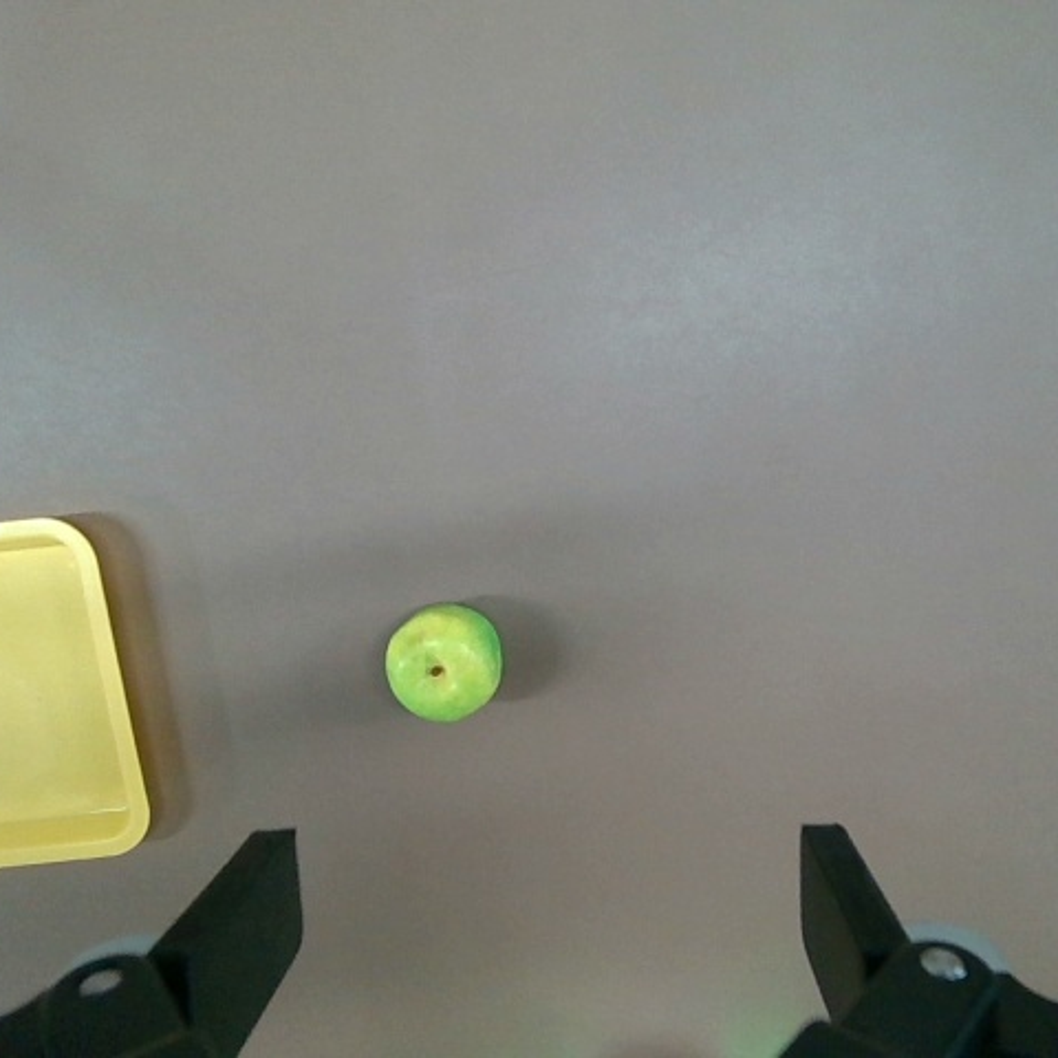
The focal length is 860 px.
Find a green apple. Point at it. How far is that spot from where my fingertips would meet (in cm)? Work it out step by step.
Where the fingertips would meet: at (550, 843), depth ≈ 16.4 cm
Green apple: at (441, 655), depth ≈ 57.5 cm
Forward = object depth - fingertip depth = 57.5 - 16.4 = 41.1 cm
Right of the fingertips ≈ -10.0 cm
Down from the fingertips ≈ 2.3 cm
Distance = √(forward² + right² + down²) = √(41.1² + (-10.0)² + 2.3²) = 42.4 cm
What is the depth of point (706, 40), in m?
0.575
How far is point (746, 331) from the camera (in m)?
0.605
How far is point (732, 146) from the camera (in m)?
0.585
